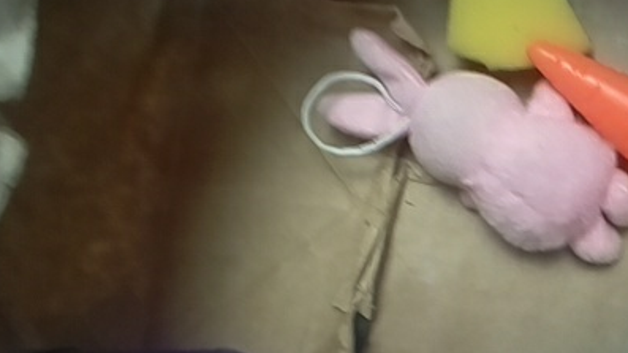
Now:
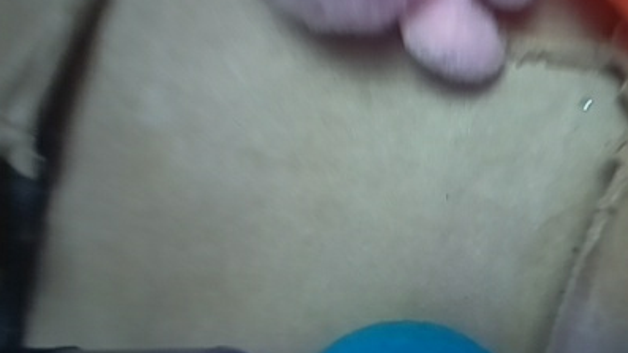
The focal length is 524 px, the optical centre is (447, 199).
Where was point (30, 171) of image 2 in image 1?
[369, 315]
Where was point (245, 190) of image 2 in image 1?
[483, 314]
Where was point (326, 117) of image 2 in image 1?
[524, 270]
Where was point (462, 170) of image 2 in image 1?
[603, 292]
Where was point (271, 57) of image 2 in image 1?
[490, 239]
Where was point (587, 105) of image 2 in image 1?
out of view
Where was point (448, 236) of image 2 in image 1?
[599, 330]
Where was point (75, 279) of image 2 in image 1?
out of view
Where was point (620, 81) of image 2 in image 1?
out of view
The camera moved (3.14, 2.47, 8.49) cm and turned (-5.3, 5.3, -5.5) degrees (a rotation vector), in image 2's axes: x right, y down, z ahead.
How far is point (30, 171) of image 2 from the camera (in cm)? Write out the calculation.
Same point in image 1: (369, 315)
Lens distortion: too large to triangulate
Depth ≈ 9.2 cm
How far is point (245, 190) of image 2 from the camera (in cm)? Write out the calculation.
Same point in image 1: (483, 314)
Lens distortion: small
Without the rotation = (483, 314) rotated by (5.3, -5.3, 5.5) degrees = (426, 265)
Parallax in x = 426 - 245 = 181 px
Pixels from centre = 426 - 447 = -21 px
Depth = (focal length * move right - pixels from centre * move ahead) / parallax = (524 * 3.14 - (-21) * 8.49) / 181 = (1645.36 - (-178.29)) / 181 = 1823.65 / 181 = 10.1 cm
